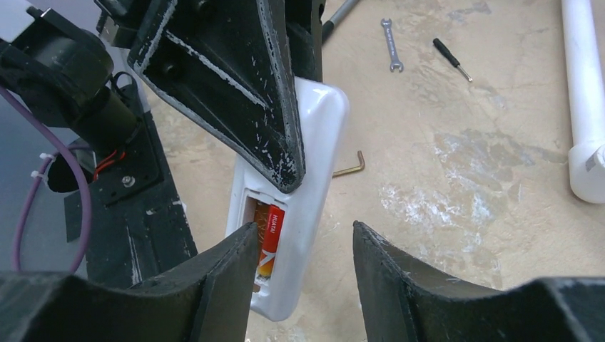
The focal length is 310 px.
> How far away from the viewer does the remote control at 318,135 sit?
13.2 centimeters.
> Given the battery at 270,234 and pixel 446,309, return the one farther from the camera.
The battery at 270,234.
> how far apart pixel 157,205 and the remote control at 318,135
26.9 centimeters.
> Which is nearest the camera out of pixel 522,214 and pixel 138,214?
Pixel 522,214.
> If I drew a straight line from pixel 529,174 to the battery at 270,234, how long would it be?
25.2 centimeters.
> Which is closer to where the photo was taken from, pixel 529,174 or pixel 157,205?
Pixel 529,174.
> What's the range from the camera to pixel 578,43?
31.9 centimeters.
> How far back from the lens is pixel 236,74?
12.6 centimeters.
